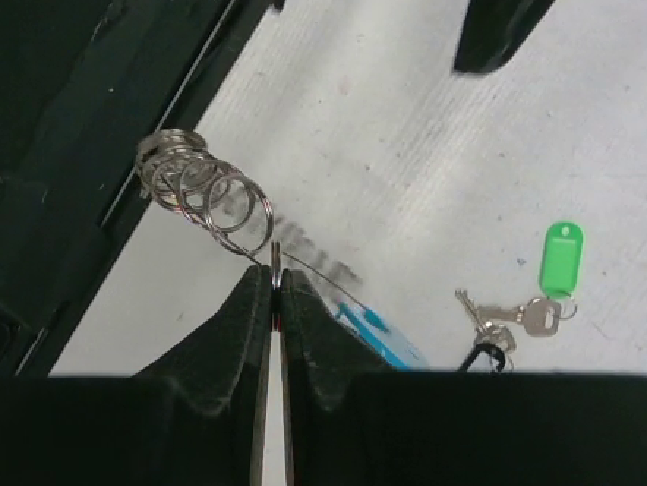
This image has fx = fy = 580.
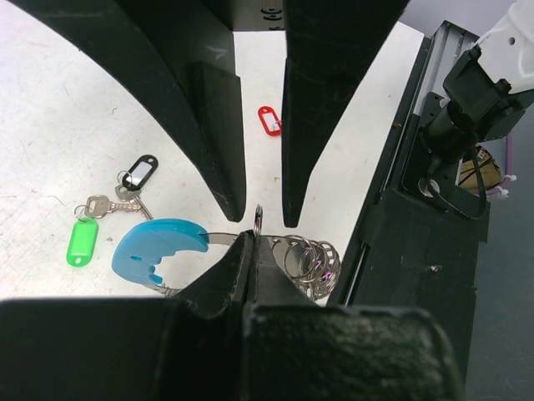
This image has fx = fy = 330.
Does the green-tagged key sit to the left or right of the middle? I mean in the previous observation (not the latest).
right

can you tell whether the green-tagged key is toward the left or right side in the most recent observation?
left

